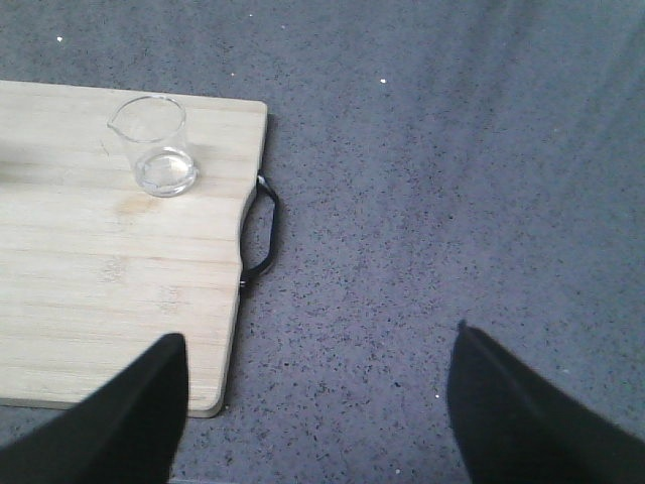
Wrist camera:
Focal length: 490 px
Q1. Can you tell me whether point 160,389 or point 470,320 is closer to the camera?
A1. point 160,389

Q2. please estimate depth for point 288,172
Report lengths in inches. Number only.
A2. 16.7

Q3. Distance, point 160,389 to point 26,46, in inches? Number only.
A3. 20.9

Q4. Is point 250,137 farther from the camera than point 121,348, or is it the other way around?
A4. point 250,137

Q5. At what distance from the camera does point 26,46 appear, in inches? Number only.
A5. 19.8

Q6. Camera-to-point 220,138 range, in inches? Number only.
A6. 16.5

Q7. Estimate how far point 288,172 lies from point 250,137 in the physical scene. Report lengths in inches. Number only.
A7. 1.7

